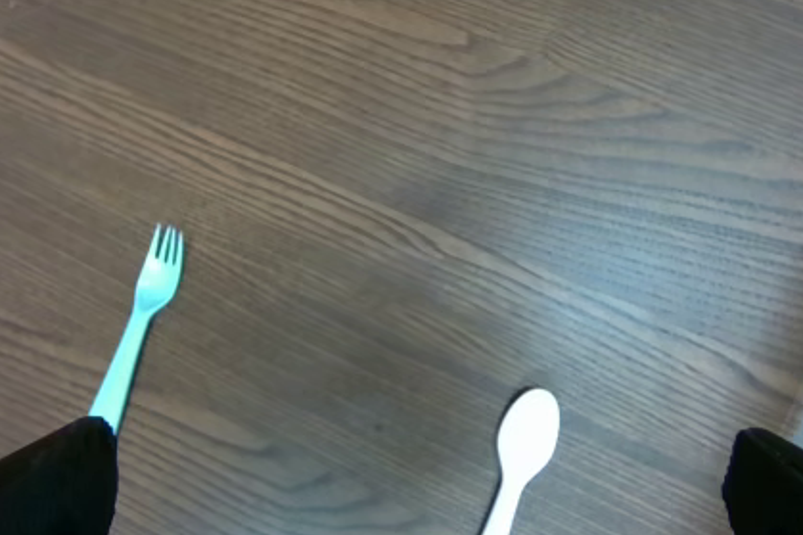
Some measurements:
side shift to align with the spoon located at [529, 428] - 5.9 centimetres right
the fork located at [163, 263] forward distance from tips along the gripper's pointing direction - 26.9 centimetres
the fork located at [163, 263] horizontal side vs hand - left
gripper advance to level with the spoon located at [529, 428] - 20.4 centimetres
